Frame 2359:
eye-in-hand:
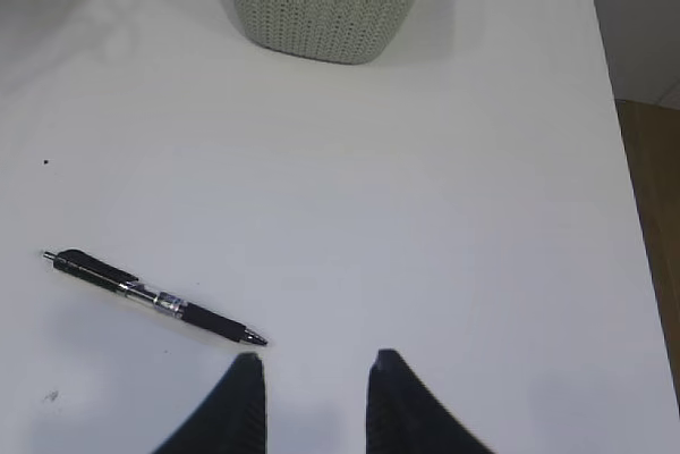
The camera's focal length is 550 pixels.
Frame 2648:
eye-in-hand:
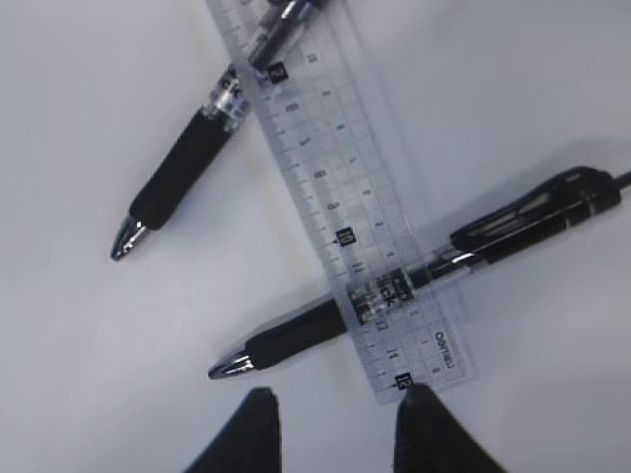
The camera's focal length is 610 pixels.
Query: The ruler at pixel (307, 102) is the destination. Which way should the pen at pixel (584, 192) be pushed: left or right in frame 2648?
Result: left
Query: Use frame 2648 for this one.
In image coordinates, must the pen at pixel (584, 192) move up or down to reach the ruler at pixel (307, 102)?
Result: up
